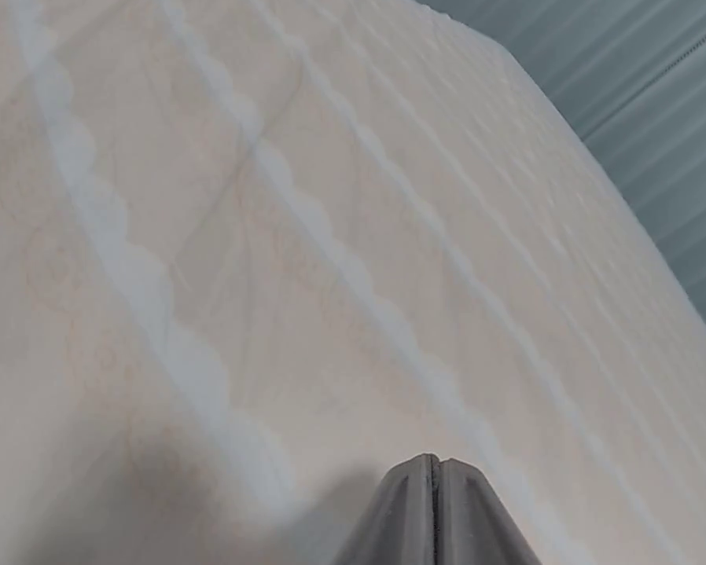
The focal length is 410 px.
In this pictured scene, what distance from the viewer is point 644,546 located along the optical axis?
0.570 feet

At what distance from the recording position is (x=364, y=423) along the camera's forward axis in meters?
0.129

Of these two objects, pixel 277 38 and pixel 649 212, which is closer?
pixel 277 38

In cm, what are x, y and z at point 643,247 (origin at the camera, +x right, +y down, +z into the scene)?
(55.3, -6.4, 65.4)

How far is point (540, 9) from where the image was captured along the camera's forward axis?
103.7 cm

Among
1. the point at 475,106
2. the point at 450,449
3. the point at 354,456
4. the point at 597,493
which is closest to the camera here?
the point at 354,456

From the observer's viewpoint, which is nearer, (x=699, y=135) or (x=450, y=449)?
(x=450, y=449)

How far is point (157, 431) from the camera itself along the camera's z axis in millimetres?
95

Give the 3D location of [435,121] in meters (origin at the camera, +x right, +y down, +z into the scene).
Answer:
(0.061, -0.126, 0.298)

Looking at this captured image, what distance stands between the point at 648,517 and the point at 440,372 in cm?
18.5

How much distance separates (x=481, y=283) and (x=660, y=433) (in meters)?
0.223

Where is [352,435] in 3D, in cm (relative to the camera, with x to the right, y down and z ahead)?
(-0.1, 4.7, 12.4)

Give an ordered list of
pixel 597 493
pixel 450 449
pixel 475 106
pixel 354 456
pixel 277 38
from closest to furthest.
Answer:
pixel 354 456 → pixel 450 449 → pixel 597 493 → pixel 277 38 → pixel 475 106

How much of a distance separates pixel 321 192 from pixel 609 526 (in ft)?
0.725

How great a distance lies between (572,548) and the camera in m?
0.146

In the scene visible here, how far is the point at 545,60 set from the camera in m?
1.088

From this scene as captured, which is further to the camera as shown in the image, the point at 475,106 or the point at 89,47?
the point at 475,106

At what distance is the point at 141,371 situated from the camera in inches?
3.92

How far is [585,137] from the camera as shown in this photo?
1094 mm

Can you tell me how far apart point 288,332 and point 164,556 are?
0.072m

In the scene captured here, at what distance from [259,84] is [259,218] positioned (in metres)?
0.086

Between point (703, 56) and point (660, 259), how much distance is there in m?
0.683

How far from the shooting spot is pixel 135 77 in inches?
5.67
